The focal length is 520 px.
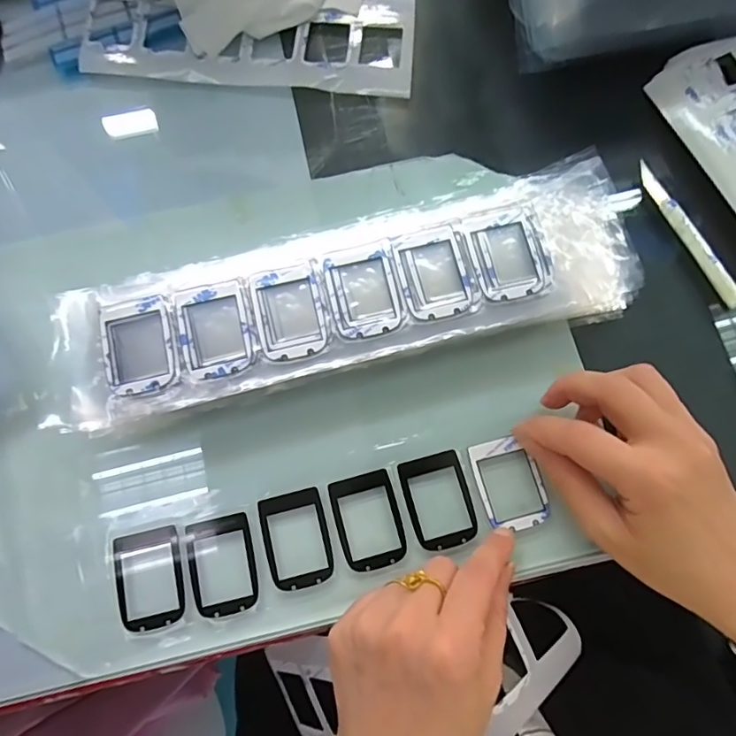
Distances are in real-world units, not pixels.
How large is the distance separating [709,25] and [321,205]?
293mm

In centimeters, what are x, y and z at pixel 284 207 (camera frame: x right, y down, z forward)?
(-5.7, -10.9, 35.2)

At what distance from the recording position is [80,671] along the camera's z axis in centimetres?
28.2

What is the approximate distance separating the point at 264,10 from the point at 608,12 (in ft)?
0.76

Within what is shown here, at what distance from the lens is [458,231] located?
0.949 feet

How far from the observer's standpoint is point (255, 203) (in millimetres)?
356

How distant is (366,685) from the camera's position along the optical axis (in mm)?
233

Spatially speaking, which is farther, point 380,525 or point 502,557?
point 380,525

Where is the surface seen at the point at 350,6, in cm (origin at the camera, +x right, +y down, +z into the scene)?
(-1.3, -26.8, 38.5)

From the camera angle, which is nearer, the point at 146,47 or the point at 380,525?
the point at 380,525

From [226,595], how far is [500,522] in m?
0.16

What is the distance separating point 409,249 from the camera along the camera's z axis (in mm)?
288

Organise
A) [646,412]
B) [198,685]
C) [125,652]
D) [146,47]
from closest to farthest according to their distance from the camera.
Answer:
[646,412] < [125,652] < [146,47] < [198,685]

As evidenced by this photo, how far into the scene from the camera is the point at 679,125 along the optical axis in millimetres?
339

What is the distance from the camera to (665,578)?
0.840 feet

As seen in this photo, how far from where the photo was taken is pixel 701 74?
345 mm

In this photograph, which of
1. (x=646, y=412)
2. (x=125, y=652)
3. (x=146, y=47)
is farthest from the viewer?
(x=146, y=47)

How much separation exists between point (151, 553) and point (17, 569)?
0.08 metres

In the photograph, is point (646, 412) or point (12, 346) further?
point (12, 346)

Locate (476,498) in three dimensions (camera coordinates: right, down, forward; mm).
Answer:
(62, 74, 296)

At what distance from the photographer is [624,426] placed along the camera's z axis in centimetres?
25.9

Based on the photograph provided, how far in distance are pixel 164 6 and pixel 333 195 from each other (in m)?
0.20

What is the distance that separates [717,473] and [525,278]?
133 millimetres
